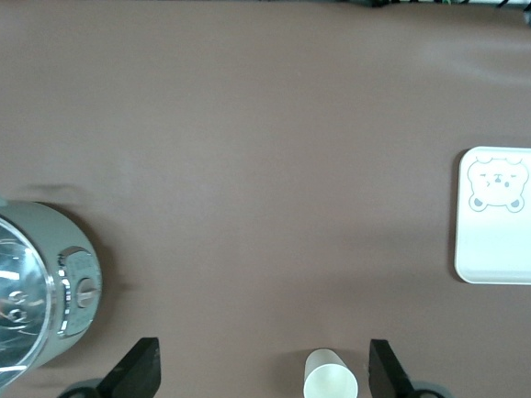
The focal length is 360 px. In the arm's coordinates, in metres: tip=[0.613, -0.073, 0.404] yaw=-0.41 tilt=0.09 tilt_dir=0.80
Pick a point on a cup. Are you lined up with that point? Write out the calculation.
Cup: pixel (330, 382)
Where the gripper would land: (272, 261)
Offset right in the image ≈ 0.078 m
Offset up in the image ≈ -0.162 m
Image right, in the arm's axes = (cos(yaw), sin(yaw)) = (cos(-0.41), sin(-0.41)) = (0.917, -0.399)
Image up, in the arm's axes = (-sin(yaw), cos(yaw)) = (0.399, 0.917)
Move = offset right · image right + offset up · image up = 0.078 · (0.917, -0.399) + (-0.162) · (0.399, 0.917) = (0.007, -0.180) m
Goal = tip + move = (0.613, -0.073) + (0.007, -0.180) = (0.620, -0.253) m
Length of the move = √(0.007² + (-0.180)²) = 0.180 m
Lined up (within 0.02 m)? 0.180 ≥ 0.02, so no
